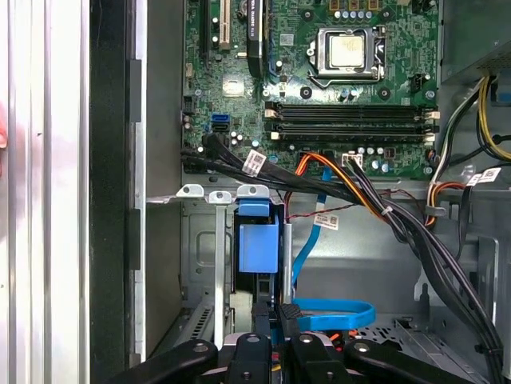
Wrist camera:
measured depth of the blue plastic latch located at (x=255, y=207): 16.8 centimeters
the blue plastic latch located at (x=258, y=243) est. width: 2.1 centimeters
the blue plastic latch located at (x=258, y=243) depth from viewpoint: 17.3 centimeters
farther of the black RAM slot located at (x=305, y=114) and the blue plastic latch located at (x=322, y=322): The black RAM slot
